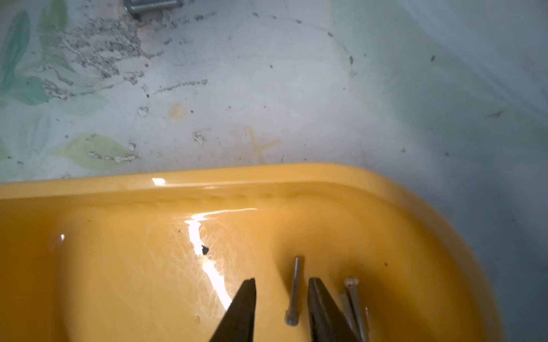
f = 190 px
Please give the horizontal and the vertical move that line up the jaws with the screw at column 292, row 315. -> 0.9 centimetres right, then 3.5 centimetres down
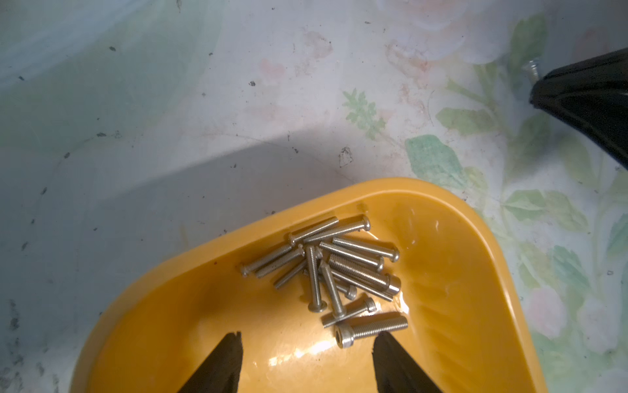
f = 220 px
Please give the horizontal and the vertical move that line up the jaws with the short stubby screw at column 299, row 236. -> 0.5 centimetres left, then 1.4 centimetres up
